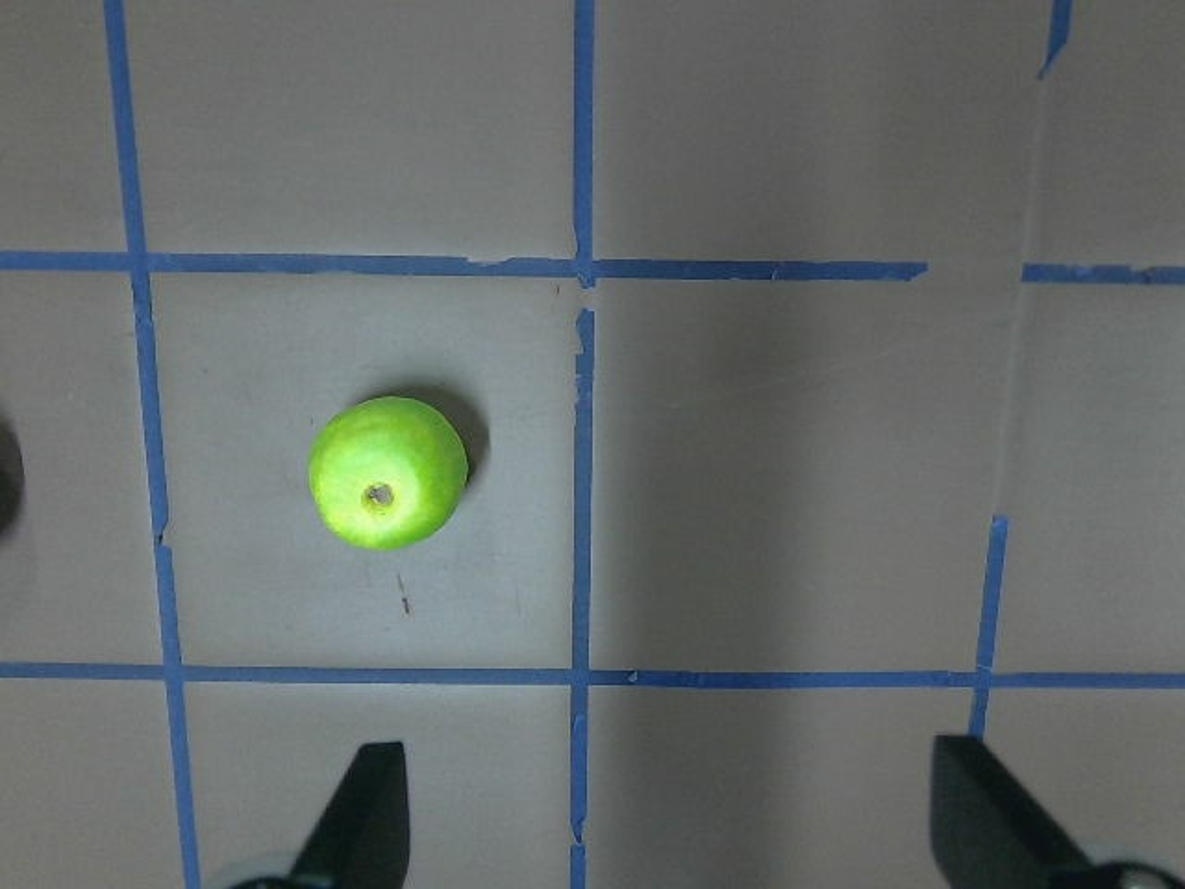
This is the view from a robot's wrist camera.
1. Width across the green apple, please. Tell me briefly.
My estimate is 3.1 in.
